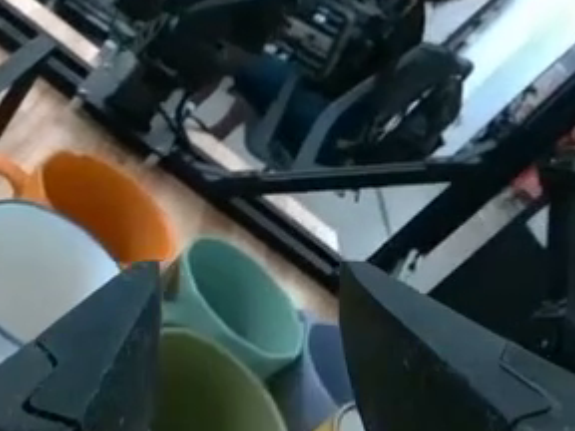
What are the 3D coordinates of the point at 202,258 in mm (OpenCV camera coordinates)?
(-53, 26, 395)

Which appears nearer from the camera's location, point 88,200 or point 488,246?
point 88,200

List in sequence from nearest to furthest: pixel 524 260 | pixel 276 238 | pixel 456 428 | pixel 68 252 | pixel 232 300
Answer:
pixel 456 428 → pixel 68 252 → pixel 232 300 → pixel 276 238 → pixel 524 260

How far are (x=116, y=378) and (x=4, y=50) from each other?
71.2 centimetres

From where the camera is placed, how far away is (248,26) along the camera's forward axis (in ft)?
1.629

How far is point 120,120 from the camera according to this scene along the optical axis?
2.385ft

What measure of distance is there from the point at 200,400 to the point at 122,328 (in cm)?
28.4

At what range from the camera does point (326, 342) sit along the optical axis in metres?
0.422

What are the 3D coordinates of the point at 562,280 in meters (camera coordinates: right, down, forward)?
(0.354, 0.083, 0.906)

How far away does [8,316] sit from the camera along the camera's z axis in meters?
0.231

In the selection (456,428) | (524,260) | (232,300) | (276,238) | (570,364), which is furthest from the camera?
(524,260)

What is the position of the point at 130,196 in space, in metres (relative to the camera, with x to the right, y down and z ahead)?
(-0.094, -0.011, 0.380)

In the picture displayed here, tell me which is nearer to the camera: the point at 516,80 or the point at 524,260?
the point at 524,260

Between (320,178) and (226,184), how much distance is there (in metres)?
0.112

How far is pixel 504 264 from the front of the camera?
309.4 centimetres

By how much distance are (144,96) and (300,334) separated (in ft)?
1.372

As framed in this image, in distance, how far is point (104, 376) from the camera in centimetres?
6.5

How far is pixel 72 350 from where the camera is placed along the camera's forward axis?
0.233ft

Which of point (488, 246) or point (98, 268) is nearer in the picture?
point (98, 268)

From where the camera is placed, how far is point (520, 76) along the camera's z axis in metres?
5.019

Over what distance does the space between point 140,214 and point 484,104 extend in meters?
5.028

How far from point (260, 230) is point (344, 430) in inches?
19.58

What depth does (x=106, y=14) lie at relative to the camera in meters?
2.762
